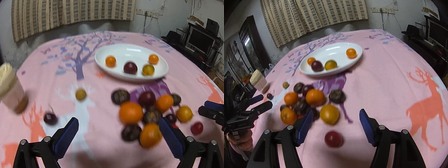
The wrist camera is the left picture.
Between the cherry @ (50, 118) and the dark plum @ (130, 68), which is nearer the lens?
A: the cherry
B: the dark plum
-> A
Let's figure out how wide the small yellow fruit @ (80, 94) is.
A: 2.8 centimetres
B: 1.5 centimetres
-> A
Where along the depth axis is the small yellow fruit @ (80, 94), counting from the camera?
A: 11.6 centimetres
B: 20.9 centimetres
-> B
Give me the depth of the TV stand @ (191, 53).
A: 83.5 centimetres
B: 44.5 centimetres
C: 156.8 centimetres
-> A
